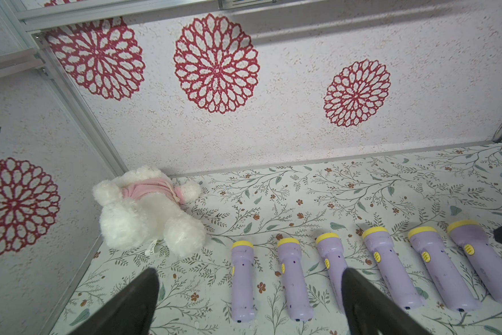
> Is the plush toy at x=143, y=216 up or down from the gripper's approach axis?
Down
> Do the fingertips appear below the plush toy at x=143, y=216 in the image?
Yes
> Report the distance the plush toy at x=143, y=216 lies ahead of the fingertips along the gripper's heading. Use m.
Roughly 0.189 m
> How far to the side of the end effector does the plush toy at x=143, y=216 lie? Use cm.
18.1 cm to the left
